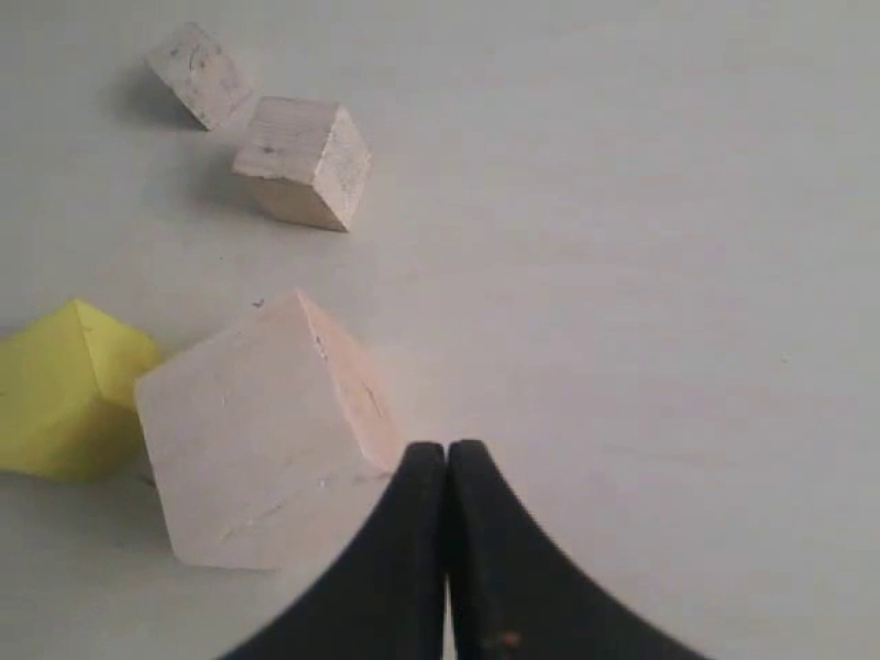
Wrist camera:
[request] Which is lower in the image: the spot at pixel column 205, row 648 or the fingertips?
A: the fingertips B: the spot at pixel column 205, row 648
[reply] B
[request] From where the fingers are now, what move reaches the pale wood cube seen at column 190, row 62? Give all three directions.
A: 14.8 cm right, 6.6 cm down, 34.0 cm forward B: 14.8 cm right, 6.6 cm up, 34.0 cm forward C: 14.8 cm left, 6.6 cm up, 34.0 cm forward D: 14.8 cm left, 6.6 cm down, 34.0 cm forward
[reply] C
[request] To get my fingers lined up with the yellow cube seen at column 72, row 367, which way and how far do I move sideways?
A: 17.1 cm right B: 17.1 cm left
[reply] B
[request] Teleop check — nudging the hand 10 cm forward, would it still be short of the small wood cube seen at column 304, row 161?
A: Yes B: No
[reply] A
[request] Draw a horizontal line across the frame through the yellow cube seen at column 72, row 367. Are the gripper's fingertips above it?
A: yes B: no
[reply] B
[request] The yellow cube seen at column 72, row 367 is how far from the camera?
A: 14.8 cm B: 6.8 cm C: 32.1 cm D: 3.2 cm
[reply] C
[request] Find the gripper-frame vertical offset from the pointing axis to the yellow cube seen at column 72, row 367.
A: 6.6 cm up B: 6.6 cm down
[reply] B
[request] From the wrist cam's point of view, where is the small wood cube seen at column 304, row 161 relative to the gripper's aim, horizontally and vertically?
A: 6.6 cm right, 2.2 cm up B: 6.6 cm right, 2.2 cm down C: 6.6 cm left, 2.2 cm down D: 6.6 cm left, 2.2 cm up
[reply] D
